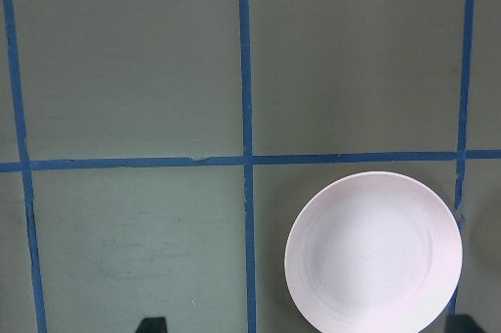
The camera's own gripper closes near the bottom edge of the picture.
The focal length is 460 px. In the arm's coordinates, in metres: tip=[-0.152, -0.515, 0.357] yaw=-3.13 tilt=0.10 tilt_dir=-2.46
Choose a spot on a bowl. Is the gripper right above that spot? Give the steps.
Bowl: at (374, 249)
Where the gripper would land: (265, 204)
Error right in the image ≈ 0.121 m
Error up in the image ≈ -0.054 m
Image right, in the arm's axes = (cos(yaw), sin(yaw)) = (cos(-3.13), sin(-3.13)) = (-1.000, -0.012)
Image up, in the arm's axes = (-sin(yaw), cos(yaw)) = (0.012, -1.000)
Move = error right * image right + error up * image up = 0.121 * (-1.000, -0.012) + (-0.054) * (0.012, -1.000) = (-0.122, 0.053) m
New position = tip + move = (-0.152, -0.515) + (-0.122, 0.053) = (-0.274, -0.462) m
Distance to move = sqrt((-0.122)^2 + 0.053^2) = 0.133 m
Lined up (within 0.02 m)? 0.133 >= 0.02, so no
